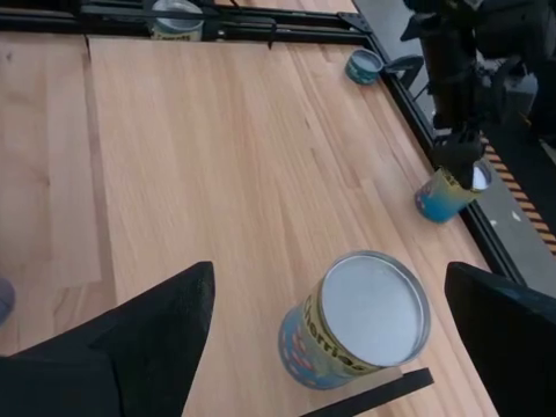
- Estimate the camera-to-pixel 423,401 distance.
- 43.0 cm
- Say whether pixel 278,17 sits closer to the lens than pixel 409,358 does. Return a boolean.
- false
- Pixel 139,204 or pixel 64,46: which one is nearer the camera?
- pixel 139,204
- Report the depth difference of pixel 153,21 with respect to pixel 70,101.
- 8.1 cm
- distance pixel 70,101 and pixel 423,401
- 59.7 cm
